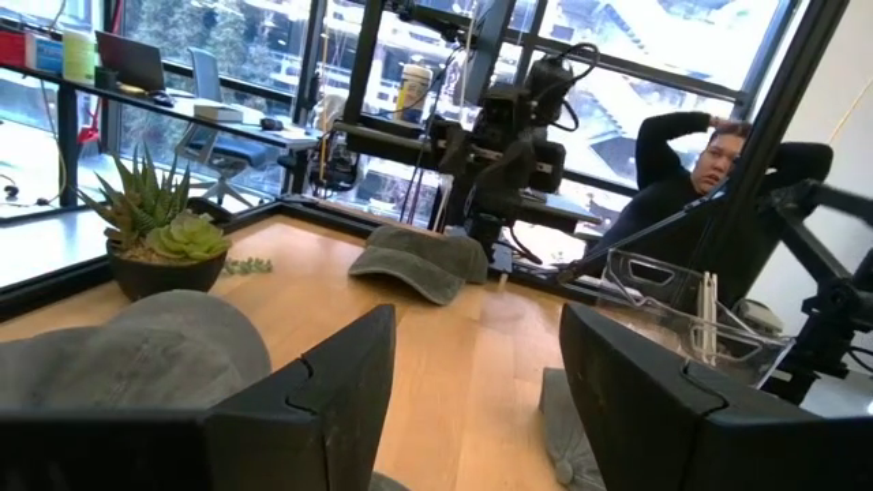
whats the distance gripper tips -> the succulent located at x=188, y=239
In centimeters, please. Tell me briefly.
roughly 39.9 centimetres

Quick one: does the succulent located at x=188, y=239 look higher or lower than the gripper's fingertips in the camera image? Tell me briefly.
In the camera image, the succulent located at x=188, y=239 appears higher than the gripper's fingertips.

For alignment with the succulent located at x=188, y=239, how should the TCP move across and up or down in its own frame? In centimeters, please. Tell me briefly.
Go 25.1 centimetres left and 7.8 centimetres down.

